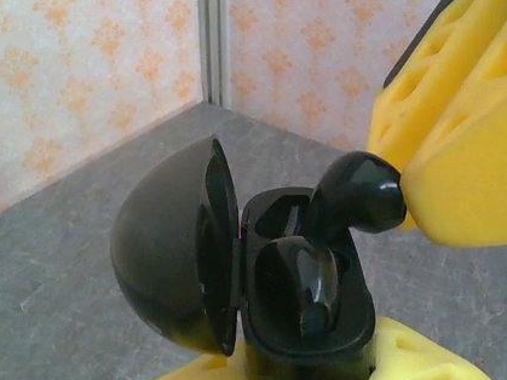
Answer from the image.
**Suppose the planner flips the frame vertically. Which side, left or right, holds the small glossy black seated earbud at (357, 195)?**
right

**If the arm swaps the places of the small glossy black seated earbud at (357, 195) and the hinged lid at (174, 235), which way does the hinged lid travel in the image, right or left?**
right

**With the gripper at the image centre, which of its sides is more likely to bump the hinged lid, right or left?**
left

